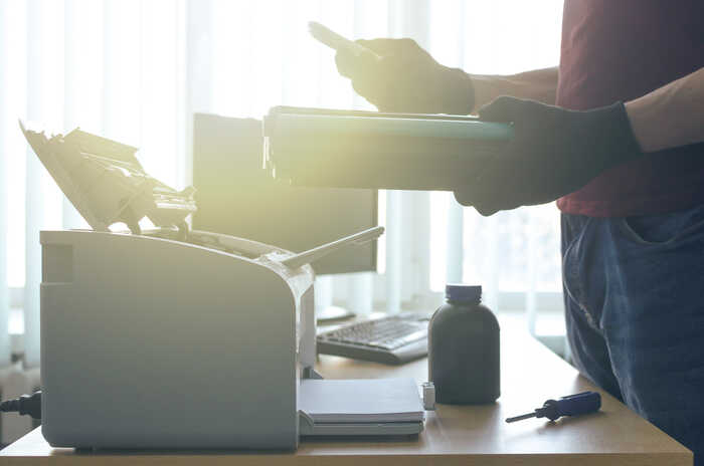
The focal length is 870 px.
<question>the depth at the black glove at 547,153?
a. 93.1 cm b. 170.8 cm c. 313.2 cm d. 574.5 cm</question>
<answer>a.</answer>
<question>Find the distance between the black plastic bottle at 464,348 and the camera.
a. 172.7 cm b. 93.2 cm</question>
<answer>b.</answer>
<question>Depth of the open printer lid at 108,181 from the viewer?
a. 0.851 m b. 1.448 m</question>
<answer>a.</answer>
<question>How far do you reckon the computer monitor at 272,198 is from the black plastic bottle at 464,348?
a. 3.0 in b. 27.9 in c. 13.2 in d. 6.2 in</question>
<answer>b.</answer>
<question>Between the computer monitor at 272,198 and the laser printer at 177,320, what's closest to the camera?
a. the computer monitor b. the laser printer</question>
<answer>b.</answer>
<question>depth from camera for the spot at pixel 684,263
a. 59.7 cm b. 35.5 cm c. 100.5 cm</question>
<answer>c.</answer>
